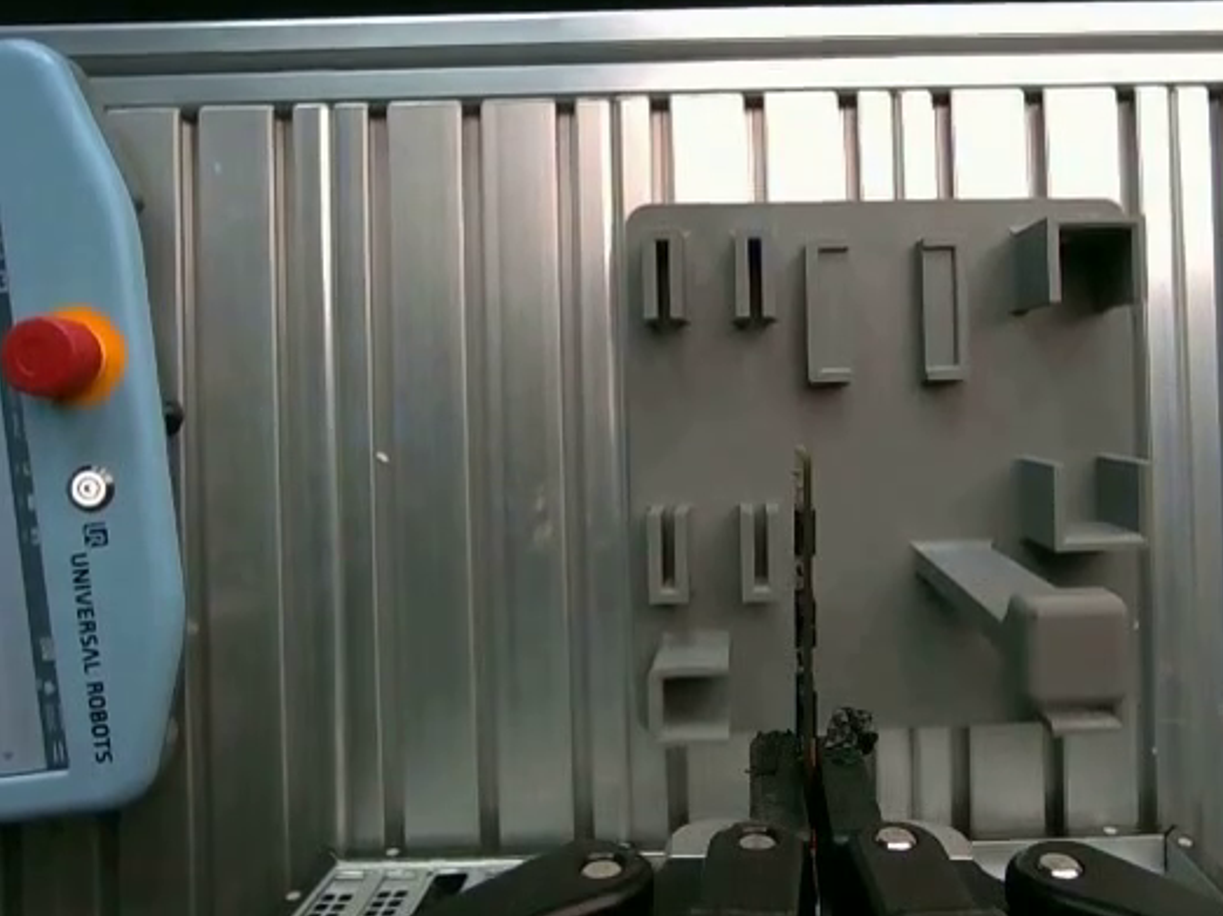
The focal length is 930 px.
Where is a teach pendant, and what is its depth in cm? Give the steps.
Position in the image: (66, 511)
Edges: (91, 111), (91, 811)
Size in the image = 811 - 111 = 700 px
Physical size ~ 26.4 cm
Distance from the camera = focal length * physical size / size in the image = 930 * 26.4 / 700 = 35.1 cm
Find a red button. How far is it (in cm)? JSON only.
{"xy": [43, 352], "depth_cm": 32.4}
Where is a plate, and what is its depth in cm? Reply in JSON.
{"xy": [935, 493], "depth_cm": 38.2}
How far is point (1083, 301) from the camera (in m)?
0.39
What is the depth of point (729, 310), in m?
0.38
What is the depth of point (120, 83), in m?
0.38
